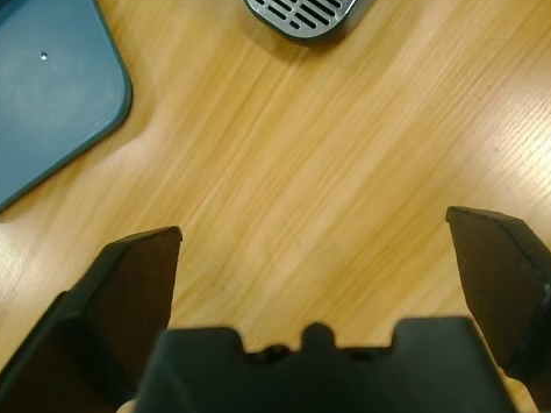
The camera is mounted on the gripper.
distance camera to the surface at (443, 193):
22 cm
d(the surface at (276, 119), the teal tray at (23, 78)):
25 cm
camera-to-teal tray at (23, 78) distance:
35 cm
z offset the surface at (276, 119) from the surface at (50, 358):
20 cm
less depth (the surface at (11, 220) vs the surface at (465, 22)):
The surface at (465, 22)
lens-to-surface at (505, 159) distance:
21 cm
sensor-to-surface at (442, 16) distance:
23 cm
